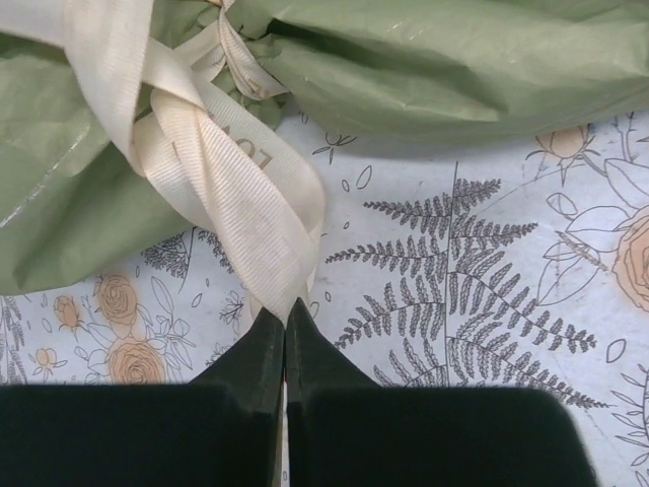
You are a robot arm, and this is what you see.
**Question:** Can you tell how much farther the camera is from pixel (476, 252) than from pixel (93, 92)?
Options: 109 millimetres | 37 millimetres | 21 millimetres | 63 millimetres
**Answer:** 63 millimetres

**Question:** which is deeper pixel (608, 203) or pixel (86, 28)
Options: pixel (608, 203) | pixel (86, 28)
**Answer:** pixel (608, 203)

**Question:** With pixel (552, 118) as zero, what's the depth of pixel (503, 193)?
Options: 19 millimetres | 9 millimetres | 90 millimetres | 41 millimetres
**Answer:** 41 millimetres

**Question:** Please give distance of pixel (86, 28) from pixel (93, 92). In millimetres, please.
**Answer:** 14 millimetres

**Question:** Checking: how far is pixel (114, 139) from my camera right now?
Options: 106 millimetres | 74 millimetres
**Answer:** 106 millimetres

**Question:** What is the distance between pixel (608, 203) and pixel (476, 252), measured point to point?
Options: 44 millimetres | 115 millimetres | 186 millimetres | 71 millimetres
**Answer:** 44 millimetres

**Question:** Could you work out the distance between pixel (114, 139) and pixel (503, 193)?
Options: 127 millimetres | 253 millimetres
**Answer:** 127 millimetres

